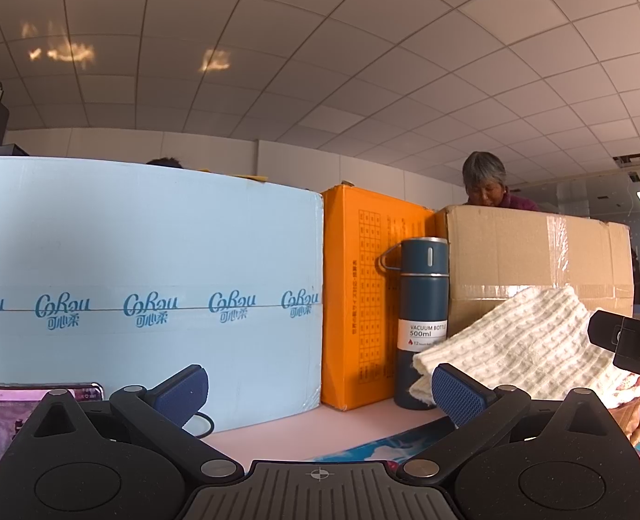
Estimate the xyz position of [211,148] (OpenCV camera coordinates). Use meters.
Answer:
(-1.280, -1.337, 3.844)

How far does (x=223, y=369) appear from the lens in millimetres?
333

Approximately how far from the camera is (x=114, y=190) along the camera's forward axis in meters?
0.28

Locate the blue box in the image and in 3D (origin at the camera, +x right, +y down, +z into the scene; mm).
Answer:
[135, 289], at (-168, 24, 283)

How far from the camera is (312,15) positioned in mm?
1891

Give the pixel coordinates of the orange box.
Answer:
[357,298]

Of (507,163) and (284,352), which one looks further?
(507,163)

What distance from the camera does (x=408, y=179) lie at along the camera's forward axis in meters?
5.08

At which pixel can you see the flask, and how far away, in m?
[422, 321], 0.410 m

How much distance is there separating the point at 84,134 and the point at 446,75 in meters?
3.80

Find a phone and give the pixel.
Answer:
(24, 416)

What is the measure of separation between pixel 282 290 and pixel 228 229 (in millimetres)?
92

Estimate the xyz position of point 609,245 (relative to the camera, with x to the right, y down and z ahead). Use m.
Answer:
(0.524, -0.038, 0.465)

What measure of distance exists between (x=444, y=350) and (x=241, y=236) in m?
0.24

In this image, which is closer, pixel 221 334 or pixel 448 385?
pixel 448 385

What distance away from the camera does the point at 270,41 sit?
2178 millimetres

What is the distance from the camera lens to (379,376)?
440 millimetres

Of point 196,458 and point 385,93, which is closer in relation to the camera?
point 196,458

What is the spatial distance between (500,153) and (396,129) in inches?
60.35

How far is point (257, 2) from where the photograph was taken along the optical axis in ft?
5.67

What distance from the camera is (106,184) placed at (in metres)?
0.27

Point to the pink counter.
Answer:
[302,432]
